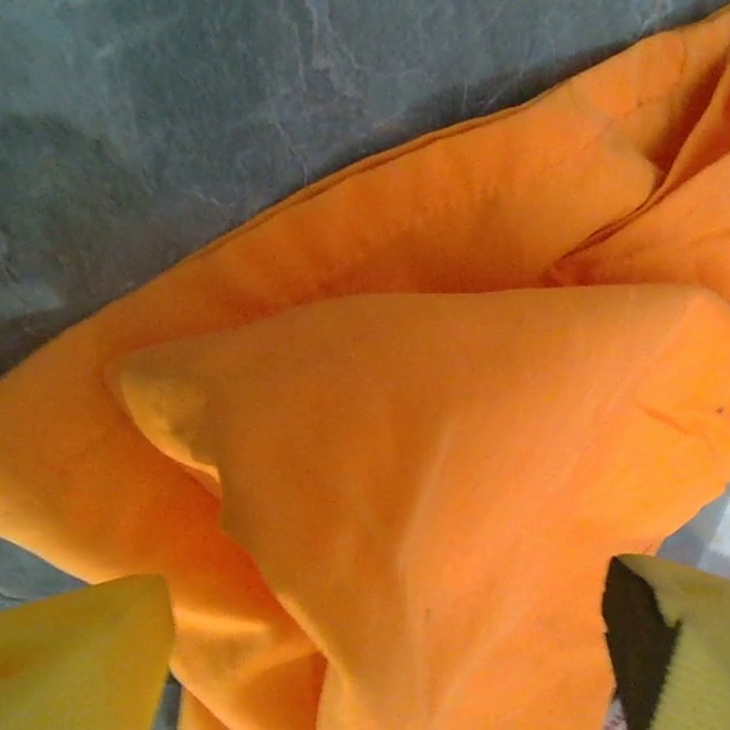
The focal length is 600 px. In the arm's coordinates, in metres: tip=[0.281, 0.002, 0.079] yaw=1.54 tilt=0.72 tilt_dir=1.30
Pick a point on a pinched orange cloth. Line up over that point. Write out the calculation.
Pinched orange cloth: at (382, 426)
Spot straight below the gripper: (287, 489)
Gap right in the picture: about 0.024 m
Gap up in the picture: about 0.002 m
Picture right, in the arm's axes = (cos(yaw), sin(yaw)) = (cos(1.54), sin(1.54)) = (0.031, 1.000)
Picture up, in the arm's axes = (-sin(yaw), cos(yaw)) = (-1.000, 0.031)
Move = gap right * picture right + gap up * picture up = 0.024 * (0.031, 1.000) + 0.002 * (-1.000, 0.031) = (-0.001, 0.024) m
Target = tip + move = (0.281, 0.002) + (-0.001, 0.024) = (0.280, 0.026) m
Distance to move = sqrt((-0.001)^2 + 0.024^2) = 0.024 m
Lined up already (within 0.02 m)? 0.024 >= 0.02, so no
